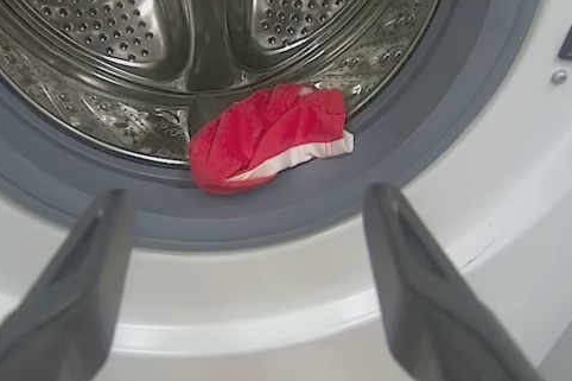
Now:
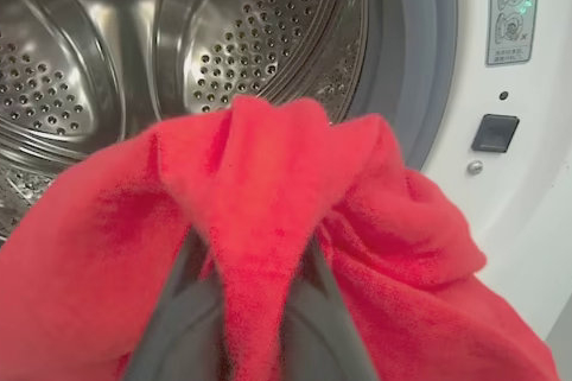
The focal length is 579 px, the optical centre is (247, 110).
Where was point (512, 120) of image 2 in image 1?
out of view
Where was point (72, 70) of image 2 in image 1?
out of view
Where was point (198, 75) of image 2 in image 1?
[266, 5]
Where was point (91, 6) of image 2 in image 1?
out of view
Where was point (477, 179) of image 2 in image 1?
[560, 90]
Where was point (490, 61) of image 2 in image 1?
out of view
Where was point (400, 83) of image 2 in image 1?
out of view
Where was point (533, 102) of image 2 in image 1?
out of view
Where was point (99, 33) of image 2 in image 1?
out of view
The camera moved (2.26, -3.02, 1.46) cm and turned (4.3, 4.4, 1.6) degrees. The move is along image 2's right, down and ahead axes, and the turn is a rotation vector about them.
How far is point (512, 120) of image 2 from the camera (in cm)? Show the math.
Match in image 1: out of view, so can't triangulate
Depth ≈ 31.0 cm
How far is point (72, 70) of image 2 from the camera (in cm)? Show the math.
Match in image 1: out of view, so can't triangulate
Depth ≈ 58.9 cm
